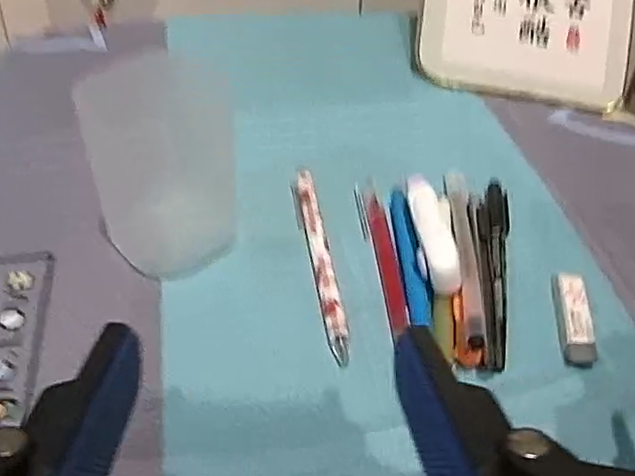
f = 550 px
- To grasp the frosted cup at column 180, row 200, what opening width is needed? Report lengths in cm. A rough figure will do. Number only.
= 7
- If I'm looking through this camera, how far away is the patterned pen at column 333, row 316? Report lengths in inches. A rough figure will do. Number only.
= 10
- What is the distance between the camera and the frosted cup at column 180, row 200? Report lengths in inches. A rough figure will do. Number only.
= 10
